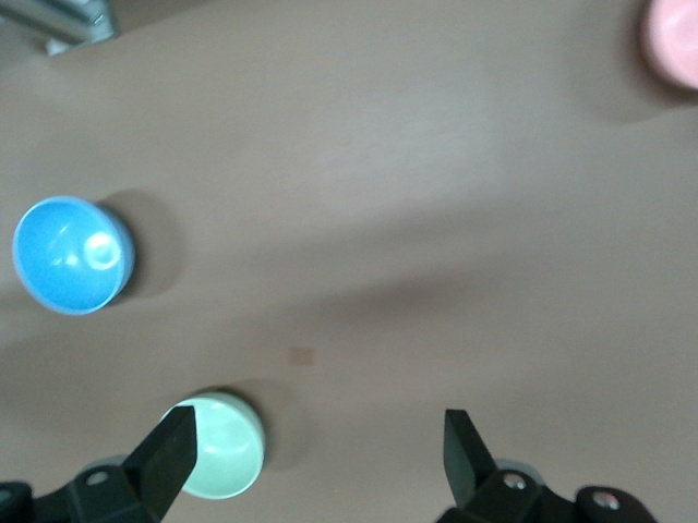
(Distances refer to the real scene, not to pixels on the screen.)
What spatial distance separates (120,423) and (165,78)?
45.3 centimetres

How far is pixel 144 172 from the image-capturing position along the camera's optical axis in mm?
502

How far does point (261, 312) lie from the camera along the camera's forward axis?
518 millimetres

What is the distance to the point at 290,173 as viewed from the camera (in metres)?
0.483

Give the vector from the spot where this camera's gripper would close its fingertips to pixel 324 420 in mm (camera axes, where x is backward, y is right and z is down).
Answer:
(-372, -24, 140)

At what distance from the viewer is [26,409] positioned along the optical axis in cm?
58.6

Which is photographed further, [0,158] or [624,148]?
[0,158]

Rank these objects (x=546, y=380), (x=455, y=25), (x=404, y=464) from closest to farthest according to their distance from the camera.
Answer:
(x=455, y=25)
(x=546, y=380)
(x=404, y=464)

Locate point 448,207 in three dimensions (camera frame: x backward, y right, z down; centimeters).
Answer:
(-46.9, 10.8, -6.2)

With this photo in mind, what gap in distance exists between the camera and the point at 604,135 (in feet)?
1.431

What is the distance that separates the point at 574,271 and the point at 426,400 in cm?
22.7

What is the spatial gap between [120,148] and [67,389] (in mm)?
338

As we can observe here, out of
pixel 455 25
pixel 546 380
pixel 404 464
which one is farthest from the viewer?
pixel 404 464

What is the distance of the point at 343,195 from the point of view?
480mm

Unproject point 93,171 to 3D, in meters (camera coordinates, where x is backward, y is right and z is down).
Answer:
(-0.510, -0.315, -0.112)

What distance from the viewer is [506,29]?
429 millimetres

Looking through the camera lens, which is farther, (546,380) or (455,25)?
(546,380)

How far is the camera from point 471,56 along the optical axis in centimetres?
43.8

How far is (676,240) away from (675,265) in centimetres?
2.7

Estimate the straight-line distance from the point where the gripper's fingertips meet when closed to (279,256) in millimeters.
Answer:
353

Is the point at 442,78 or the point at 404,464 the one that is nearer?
the point at 442,78

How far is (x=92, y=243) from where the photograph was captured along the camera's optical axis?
0.516 metres

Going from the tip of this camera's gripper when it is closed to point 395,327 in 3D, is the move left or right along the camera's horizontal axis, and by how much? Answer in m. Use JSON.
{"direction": "right", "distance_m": 0.062}

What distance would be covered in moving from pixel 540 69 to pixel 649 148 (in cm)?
14.0

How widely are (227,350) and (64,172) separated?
29.6 centimetres

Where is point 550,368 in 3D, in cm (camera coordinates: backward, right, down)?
(-48.9, 23.1, 12.3)

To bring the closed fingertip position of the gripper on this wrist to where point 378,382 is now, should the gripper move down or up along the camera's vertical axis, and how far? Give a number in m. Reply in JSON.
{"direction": "down", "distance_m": 0.087}
